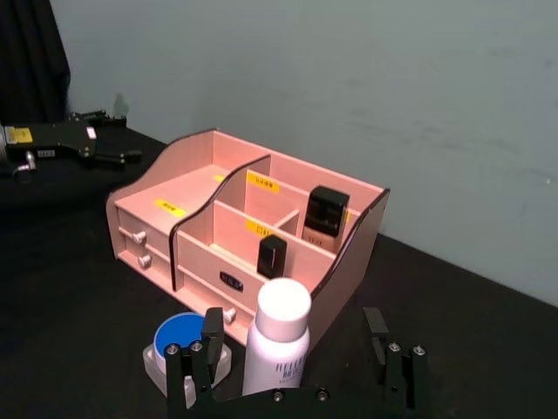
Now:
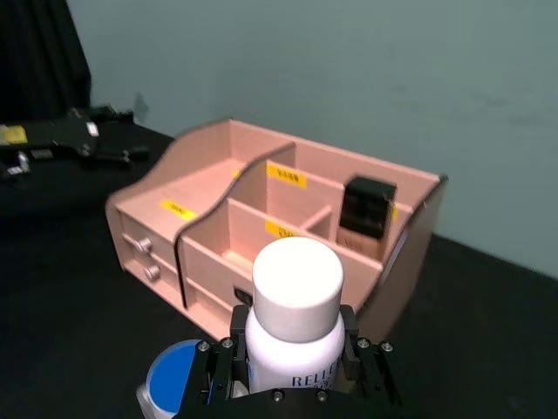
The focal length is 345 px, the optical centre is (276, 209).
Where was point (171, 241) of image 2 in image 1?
[167, 234]
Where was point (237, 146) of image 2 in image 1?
[219, 153]
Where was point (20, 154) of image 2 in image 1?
[28, 153]
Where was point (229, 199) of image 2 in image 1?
[215, 201]
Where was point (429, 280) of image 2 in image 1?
[375, 272]
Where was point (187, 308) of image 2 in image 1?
[175, 291]
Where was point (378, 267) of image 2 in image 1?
[333, 258]
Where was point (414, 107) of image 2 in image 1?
[370, 129]
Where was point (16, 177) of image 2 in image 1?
[20, 173]
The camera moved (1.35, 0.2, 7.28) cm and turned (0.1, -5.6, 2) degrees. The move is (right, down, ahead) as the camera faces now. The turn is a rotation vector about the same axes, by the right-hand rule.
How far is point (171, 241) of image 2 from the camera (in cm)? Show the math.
Match in image 1: (167, 234)
Lens distortion: small
Corrected for the turn = (167, 234) rotated by (-0.1, 5.6, -2) degrees = (204, 237)
Shift in x = 204 − 171 = 33 px
Pixels from centre = 204 − 276 = -72 px
Depth = (focal length × move right − pixels from centre × move ahead) / shift = (345 × 1.35 − (-72) × 7.28) / 33 = (465.75 − (-524.16)) / 33 = 989.91 / 33 = 30.0 cm
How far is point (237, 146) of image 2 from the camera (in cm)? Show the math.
Match in image 1: (219, 153)
Lens distortion: small
Corrected for the turn = (219, 153) rotated by (-0.1, 5.6, -2) degrees = (251, 156)
Shift in x = 251 − 237 = 14 px
Pixels from centre = 251 − 276 = -25 px
Depth = (focal length × move right − pixels from centre × move ahead) / shift = (345 × 1.35 − (-25) × 7.28) / 14 = (465.75 − (-182)) / 14 = 647.75 / 14 = 46.3 cm
